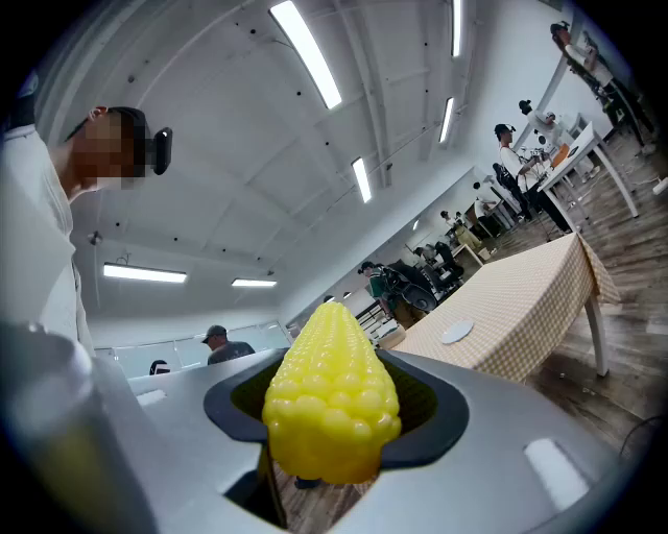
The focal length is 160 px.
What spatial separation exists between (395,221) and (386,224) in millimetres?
253

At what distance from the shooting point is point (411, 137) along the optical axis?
296.7 cm

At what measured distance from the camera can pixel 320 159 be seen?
8.774 feet

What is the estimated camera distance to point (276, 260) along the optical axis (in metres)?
4.56

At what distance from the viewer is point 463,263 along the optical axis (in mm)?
3479

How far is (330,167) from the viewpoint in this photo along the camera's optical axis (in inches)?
116.19

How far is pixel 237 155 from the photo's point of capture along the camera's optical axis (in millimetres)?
1839

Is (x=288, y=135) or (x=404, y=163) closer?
(x=288, y=135)

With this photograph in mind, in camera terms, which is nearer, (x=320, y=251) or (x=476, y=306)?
(x=476, y=306)

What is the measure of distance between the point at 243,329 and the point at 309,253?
9.450 ft

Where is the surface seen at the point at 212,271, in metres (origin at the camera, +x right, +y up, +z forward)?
(-2.823, -0.032, 3.112)

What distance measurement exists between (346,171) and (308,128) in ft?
4.61

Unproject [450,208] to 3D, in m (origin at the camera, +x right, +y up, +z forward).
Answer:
(4.589, 2.467, 5.151)

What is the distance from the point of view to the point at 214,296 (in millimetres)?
3400

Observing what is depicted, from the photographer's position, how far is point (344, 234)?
461.9 cm

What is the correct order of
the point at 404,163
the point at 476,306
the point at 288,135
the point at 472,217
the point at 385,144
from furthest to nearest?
1. the point at 472,217
2. the point at 404,163
3. the point at 385,144
4. the point at 288,135
5. the point at 476,306

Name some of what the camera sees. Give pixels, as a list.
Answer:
- cob (332, 403)

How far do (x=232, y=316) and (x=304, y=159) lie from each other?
396.4 cm
